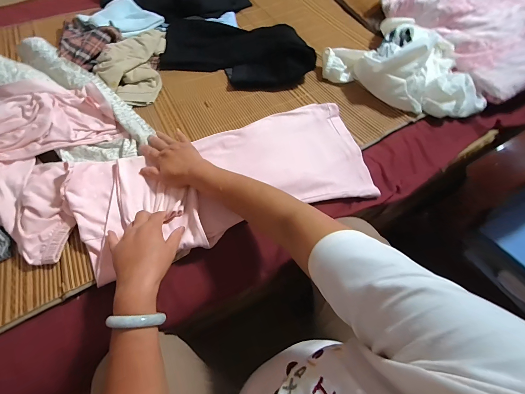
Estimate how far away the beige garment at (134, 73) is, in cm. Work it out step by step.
Opposite edges: (141, 33), (141, 106)
True size ≈ 20.9 cm
Size in the image = 106 - 33 = 73 px
Focal length ≈ 250 px
Depth = focal length · true size / size in the image = 250 · 20.9 / 73 = 71.6 cm
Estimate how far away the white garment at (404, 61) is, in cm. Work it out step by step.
Opposite edges: (328, 48), (483, 110)
True size ≈ 44.9 cm
Size in the image = √((483 - 328)² + (110 - 48)²) = 167 px
Depth = focal length · true size / size in the image = 250 · 44.9 / 167 = 67.2 cm
